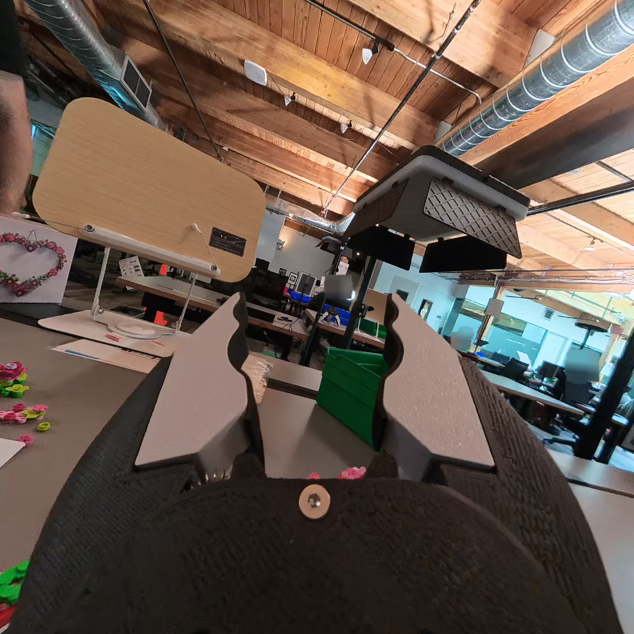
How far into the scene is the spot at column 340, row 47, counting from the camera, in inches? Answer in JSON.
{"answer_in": 108.9}

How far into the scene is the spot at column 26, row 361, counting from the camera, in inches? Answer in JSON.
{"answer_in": 12.4}

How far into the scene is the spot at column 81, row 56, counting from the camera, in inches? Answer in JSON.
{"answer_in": 118.7}

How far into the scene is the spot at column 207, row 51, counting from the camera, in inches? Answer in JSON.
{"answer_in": 135.8}

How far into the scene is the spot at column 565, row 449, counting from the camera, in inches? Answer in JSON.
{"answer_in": 140.6}

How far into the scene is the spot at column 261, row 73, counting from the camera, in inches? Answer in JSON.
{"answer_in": 115.1}

